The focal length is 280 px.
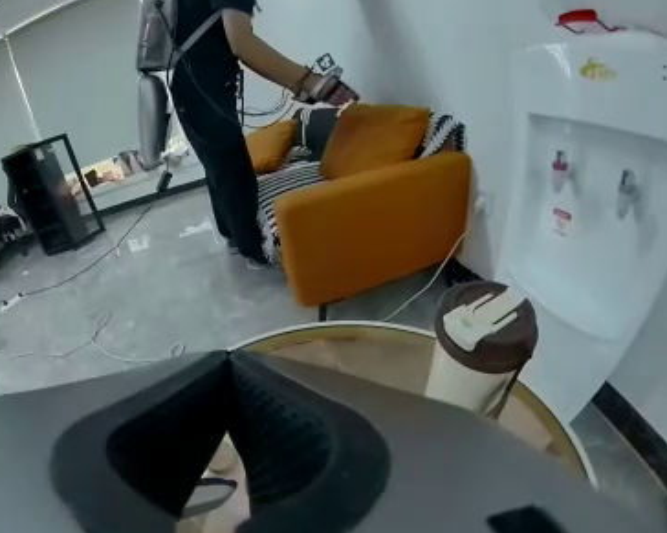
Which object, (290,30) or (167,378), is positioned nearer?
(167,378)

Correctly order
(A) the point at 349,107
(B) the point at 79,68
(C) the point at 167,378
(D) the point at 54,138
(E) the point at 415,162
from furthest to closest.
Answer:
(B) the point at 79,68 > (D) the point at 54,138 > (A) the point at 349,107 > (E) the point at 415,162 > (C) the point at 167,378

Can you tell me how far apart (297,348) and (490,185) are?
32.03 inches

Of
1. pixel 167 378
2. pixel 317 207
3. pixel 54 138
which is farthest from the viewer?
pixel 54 138

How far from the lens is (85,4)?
125.5cm

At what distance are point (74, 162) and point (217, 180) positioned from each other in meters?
1.873

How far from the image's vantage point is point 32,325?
1.020 m

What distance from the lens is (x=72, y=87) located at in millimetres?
1635

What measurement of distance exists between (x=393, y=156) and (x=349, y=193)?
0.890 feet

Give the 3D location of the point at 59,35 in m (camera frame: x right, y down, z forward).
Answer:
(-2.655, -2.408, 1.278)

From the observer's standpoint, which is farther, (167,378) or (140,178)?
(140,178)

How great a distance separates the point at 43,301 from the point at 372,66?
7.994 feet

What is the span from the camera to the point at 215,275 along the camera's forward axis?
1.401 metres

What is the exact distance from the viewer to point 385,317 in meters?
1.093

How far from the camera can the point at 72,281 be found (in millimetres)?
1375

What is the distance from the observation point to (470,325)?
22.6 cm

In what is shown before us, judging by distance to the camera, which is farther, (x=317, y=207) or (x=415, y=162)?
(x=415, y=162)

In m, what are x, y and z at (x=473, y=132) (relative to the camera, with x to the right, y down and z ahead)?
(0.480, -0.408, 0.857)

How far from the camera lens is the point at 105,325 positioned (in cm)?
109.0

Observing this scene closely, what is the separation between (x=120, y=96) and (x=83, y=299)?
2.287m

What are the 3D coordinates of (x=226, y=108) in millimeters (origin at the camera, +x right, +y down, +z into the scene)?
(-377, -600, 884)

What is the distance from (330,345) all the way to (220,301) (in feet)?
3.011

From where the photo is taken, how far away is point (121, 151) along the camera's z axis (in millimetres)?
2246
